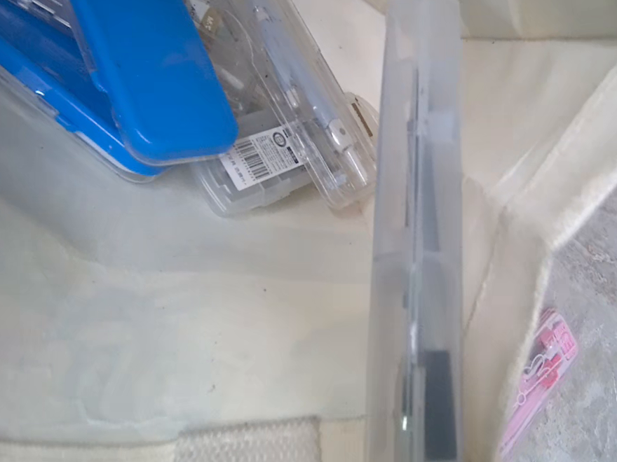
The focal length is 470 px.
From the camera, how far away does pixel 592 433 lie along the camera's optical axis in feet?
1.302

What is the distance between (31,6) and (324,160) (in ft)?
0.502

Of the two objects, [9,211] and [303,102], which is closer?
[9,211]

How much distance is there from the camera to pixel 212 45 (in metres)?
0.296

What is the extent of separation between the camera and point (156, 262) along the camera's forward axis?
0.223 metres

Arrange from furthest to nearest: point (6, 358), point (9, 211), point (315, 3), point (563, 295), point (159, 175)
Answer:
1. point (563, 295)
2. point (315, 3)
3. point (159, 175)
4. point (9, 211)
5. point (6, 358)

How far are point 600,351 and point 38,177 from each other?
0.473 meters

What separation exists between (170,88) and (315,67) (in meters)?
0.086

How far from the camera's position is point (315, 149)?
27.7cm

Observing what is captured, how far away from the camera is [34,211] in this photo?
0.713 ft

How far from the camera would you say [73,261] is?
209 millimetres

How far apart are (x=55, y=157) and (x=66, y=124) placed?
15 mm

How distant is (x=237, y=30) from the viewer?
0.288 m

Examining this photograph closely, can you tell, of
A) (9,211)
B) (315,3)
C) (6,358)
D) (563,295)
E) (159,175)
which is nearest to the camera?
(6,358)

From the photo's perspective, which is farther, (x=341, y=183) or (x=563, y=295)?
(x=563, y=295)

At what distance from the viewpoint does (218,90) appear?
251mm

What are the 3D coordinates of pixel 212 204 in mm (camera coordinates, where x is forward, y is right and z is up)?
(259, -46, 13)

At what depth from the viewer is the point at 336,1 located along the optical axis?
305mm

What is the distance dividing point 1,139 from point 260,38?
0.429 feet

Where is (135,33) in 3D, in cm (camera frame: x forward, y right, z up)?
(24.1, -7.7, 8.6)

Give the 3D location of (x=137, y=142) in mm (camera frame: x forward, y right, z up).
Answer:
(227, -72, 36)

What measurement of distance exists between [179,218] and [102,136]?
0.048 metres

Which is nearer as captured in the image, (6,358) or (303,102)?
(6,358)
